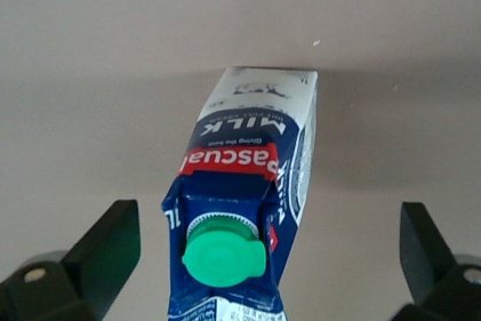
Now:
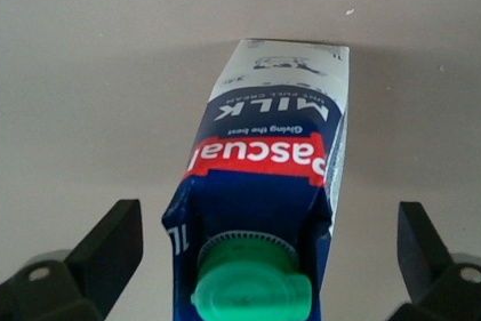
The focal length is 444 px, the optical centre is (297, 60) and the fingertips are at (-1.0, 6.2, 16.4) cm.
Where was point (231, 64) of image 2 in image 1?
[217, 89]
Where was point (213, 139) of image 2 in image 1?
[197, 149]
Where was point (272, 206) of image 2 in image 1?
[237, 195]
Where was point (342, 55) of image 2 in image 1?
[309, 79]
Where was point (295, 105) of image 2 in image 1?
[259, 123]
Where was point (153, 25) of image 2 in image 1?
[153, 57]
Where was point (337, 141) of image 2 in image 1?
[299, 149]
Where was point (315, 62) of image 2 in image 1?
[284, 87]
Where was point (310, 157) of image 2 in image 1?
[265, 160]
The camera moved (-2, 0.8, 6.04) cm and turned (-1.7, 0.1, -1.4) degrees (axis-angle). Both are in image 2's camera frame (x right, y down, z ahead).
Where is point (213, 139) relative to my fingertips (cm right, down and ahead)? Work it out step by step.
In image 1: (197, 149)
Lens distortion: small
Without the rotation = (197, 149) rotated by (1.7, -0.1, 1.4) degrees = (195, 133)
Shift in x = 195 - 213 = -18 px
Pixels from centre = 195 - 297 = -102 px
Depth = (focal length · move right - pixels from centre · move ahead) / shift = (444 · (-2) - (-102) · 6.04) / (-18) = (-888 - (-616.08)) / (-18) = -271.92 / (-18) = 15.1 cm
Right of the camera = (x - centre x) · depth / focal length = (213 - 297) · 15.1 / 444 = -2.9 cm
Down from the camera = (y - centre y) · depth / focal length = (139 - 60) · 15.1 / 444 = 2.7 cm
Offset = (right, down, depth) - fingertips = (-2.9, 2.7, 15.1) - (-1.0, 6.2, 16.4) = (-1.9, -3.5, -1.3) cm
Between the fingers? no
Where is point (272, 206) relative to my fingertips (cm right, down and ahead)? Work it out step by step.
In image 1: (237, 195)
Lens distortion: small
Without the rotation = (237, 195) rotated by (1.7, -0.1, 1.4) degrees = (234, 179)
Shift in x = 234 - 272 = -38 px
Pixels from centre = 234 - 297 = -63 px
Depth = (focal length · move right - pixels from centre · move ahead) / shift = (444 · (-2) - (-63) · 6.04) / (-38) = (-888 - (-380.52)) / (-38) = -507.48 / (-38) = 13.4 cm
Right of the camera = (x - centre x) · depth / focal length = (272 - 297) · 13.4 / 444 = -0.8 cm
Down from the camera = (y - centre y) · depth / focal length = (206 - 60) · 13.4 / 444 = 4.4 cm
Offset = (right, down, depth) - fingertips = (-0.8, 4.4, 13.4) - (-1.0, 6.2, 16.4) = (0.2, -1.8, -3.0) cm
Between the fingers? no
